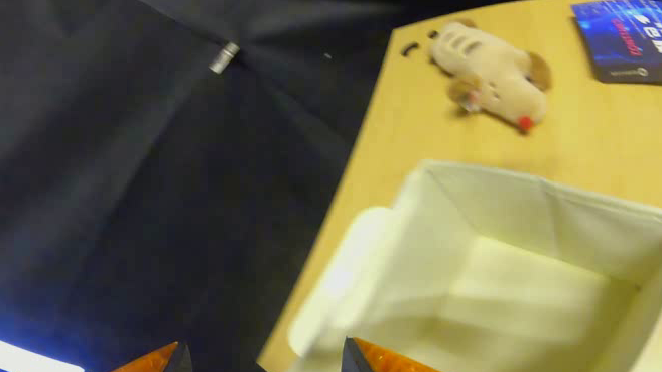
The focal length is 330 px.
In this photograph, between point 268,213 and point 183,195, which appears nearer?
point 183,195

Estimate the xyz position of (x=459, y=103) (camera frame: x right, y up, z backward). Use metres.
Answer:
(0.170, 0.123, -0.395)

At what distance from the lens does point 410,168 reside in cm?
48.5

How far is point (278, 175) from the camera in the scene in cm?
91.4

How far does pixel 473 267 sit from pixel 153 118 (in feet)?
2.606

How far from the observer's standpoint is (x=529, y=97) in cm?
34.3

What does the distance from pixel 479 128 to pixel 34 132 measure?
97.0cm

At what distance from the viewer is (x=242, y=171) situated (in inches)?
33.96

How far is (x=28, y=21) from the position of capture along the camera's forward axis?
1.743 ft

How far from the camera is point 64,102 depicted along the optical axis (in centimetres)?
62.8

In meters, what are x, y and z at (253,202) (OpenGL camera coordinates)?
(-0.209, -0.049, -0.877)

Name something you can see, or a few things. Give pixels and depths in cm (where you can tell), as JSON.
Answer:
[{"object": "cream fabric storage box", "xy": [629, 240]}, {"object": "wooden table", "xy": [609, 139]}, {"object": "dark blue flat packet", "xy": [644, 43]}, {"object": "plush toy animal", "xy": [493, 79], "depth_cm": 36.8}]

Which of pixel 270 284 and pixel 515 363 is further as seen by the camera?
pixel 270 284

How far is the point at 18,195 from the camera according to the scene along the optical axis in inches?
22.22

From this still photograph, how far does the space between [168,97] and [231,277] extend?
1.929ft

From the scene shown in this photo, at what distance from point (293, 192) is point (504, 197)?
75.7cm

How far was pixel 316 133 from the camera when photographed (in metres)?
0.970

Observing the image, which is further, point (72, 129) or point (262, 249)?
point (262, 249)
